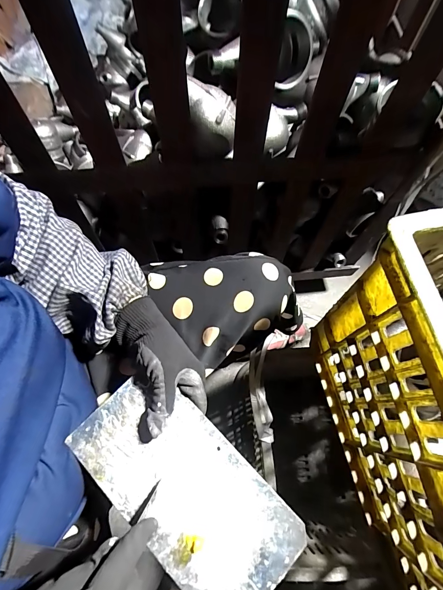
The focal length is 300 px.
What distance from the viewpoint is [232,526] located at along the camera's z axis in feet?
0.93

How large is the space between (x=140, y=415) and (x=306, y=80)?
0.48 meters

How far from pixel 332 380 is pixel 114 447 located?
0.34m

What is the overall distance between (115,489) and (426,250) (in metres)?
0.39

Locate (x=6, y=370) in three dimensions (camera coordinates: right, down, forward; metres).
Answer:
(-0.149, 0.053, 0.210)

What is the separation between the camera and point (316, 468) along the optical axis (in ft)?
2.22

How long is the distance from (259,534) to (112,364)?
245mm

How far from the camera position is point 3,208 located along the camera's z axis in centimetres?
26.4

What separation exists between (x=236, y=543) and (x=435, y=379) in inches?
9.30

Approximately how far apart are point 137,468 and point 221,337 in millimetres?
169

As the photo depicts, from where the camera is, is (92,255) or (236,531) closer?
(236,531)

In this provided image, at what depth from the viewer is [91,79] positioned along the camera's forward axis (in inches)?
12.00

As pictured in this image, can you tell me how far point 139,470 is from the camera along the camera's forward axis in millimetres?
298

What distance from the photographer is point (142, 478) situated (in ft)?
0.97

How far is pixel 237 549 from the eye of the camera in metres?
0.28

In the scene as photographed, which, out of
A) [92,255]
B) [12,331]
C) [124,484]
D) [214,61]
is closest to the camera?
[12,331]

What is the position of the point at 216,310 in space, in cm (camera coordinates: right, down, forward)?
(-0.6, 2.0, 36.2)

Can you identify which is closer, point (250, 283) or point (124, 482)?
point (124, 482)

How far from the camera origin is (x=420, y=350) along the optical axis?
9.73 inches

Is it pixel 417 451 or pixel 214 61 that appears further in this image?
pixel 214 61

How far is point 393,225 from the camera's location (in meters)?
0.25

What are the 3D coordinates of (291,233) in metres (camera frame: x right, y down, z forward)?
(0.138, -0.119, 0.584)

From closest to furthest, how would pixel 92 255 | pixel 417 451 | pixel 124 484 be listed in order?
pixel 417 451 → pixel 124 484 → pixel 92 255
